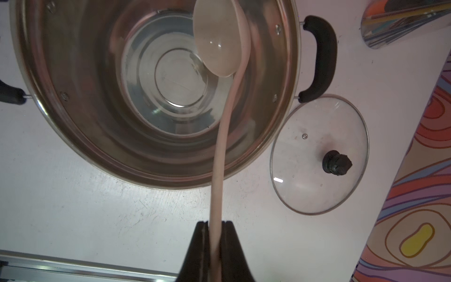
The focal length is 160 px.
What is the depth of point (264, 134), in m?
0.19
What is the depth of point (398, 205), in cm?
42.1
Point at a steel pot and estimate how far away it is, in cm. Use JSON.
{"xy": [126, 92], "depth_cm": 25.4}
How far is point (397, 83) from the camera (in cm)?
37.1
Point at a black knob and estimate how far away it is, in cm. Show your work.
Position in the image: (337, 163)
Edges: (332, 173), (341, 154)
Span in pixels = sqrt((341 - 332)^2 + (173 - 154)^2) = 21 px
Real span: about 3.8 cm
Distance = focal length * real span / span in pixels = 160 * 3.8 / 21 = 29.0 cm
